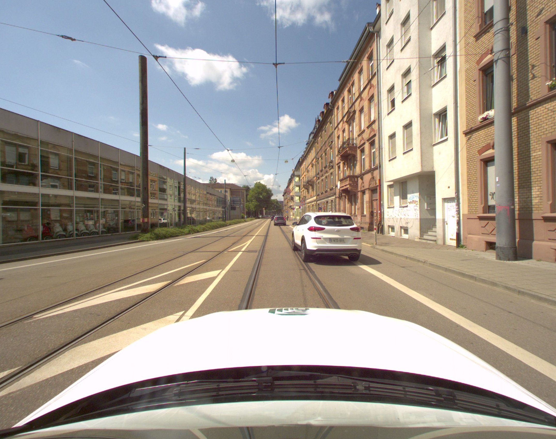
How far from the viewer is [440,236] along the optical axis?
11249mm

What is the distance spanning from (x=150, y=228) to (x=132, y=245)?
5168mm

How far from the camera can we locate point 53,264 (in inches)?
341

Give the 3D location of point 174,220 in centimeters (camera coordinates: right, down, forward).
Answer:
(-1273, 5, 3146)

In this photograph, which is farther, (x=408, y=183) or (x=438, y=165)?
(x=408, y=183)

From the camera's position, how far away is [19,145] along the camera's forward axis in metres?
16.4

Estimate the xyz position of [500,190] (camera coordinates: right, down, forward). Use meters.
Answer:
(6.58, -0.85, 7.13)

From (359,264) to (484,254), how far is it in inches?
176

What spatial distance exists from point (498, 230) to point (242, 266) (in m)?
7.67

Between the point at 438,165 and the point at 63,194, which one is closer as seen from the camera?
the point at 438,165

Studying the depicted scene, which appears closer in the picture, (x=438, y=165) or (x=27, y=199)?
(x=438, y=165)

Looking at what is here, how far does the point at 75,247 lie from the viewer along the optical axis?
12845 millimetres

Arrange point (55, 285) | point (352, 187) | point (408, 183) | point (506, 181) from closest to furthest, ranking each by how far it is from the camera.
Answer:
1. point (55, 285)
2. point (506, 181)
3. point (408, 183)
4. point (352, 187)

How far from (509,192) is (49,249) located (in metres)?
18.5

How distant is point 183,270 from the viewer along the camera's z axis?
23.0 feet

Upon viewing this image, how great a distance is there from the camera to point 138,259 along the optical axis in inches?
352

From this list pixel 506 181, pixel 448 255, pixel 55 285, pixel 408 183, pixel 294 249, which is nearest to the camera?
pixel 55 285

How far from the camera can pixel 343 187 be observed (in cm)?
2388

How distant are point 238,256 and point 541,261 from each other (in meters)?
9.16

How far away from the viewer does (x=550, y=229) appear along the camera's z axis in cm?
671

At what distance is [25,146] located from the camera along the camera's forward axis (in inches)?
633

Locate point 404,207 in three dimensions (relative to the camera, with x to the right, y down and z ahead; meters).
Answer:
(7.39, -0.67, 14.27)

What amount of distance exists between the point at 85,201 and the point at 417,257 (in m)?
22.1
